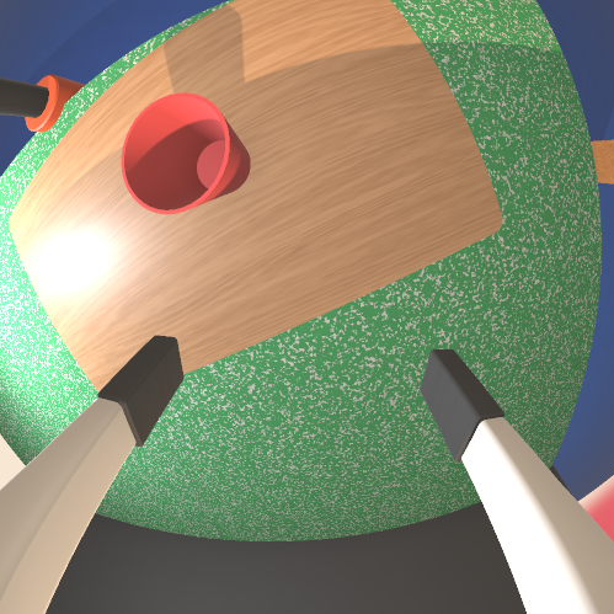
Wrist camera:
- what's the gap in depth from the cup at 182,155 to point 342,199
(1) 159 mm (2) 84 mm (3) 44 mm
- 3
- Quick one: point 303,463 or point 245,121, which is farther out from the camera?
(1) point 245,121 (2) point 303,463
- 2
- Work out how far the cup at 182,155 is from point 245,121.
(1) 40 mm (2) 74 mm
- 2
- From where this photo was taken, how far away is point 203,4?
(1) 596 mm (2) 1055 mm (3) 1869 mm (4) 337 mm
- 1
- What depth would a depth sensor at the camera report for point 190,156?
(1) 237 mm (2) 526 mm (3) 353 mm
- 1
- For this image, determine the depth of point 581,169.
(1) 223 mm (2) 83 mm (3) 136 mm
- 1
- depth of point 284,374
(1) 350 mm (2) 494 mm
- 1
